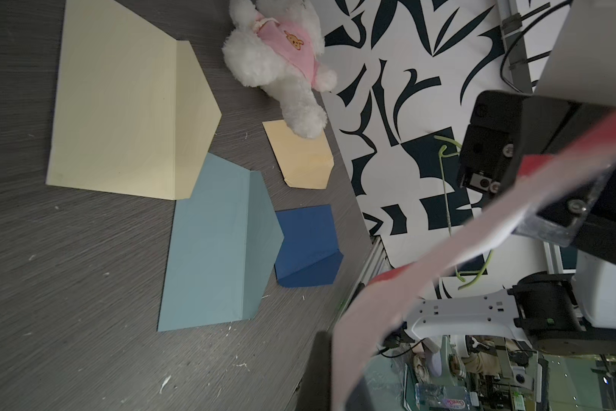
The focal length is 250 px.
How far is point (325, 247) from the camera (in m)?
0.576
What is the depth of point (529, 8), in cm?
52.7
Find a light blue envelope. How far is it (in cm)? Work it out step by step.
Location: (227, 235)
Opposite edges: (170, 240), (276, 255)
Size in pixels = sqrt((276 - 170)^2 + (255 - 240)^2) = 107 px
Physical size: about 14.5 cm
Depth = focal length * physical size / size in pixels = 250 * 14.5 / 107 = 33.9 cm
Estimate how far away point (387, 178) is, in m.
0.779
